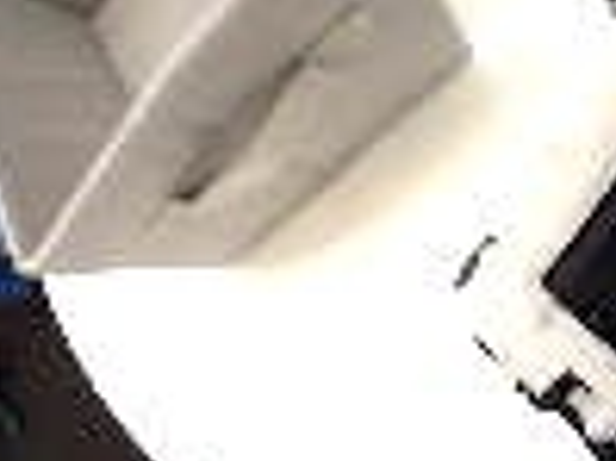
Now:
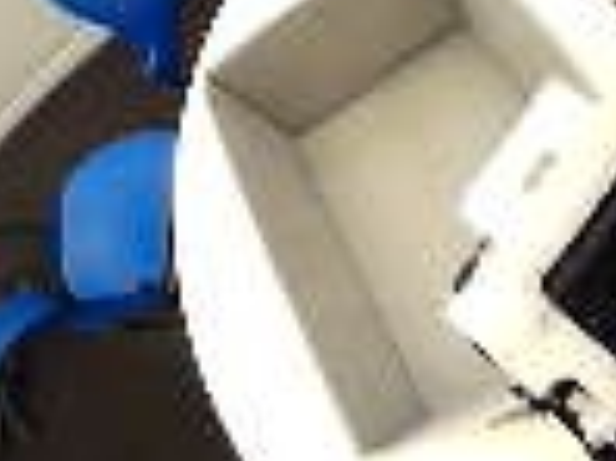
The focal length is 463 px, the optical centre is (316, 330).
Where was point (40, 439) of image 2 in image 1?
[26, 432]
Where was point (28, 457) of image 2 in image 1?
[19, 451]
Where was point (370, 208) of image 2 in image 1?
[152, 59]
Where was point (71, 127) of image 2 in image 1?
hidden
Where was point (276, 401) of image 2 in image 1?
[98, 296]
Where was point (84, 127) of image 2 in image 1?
hidden
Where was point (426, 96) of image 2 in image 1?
out of view
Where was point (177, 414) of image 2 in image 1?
hidden
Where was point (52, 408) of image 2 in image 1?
[33, 397]
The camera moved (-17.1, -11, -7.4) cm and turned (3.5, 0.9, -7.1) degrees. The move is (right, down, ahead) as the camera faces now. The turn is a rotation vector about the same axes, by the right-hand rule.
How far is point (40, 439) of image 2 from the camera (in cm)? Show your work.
Match in image 1: (26, 432)
Lens distortion: too large to triangulate
Depth by eye ≈ 223.2 cm
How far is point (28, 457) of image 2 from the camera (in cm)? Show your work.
Match in image 1: (19, 451)
Lens distortion: too large to triangulate
Depth by eye ≈ 229.3 cm
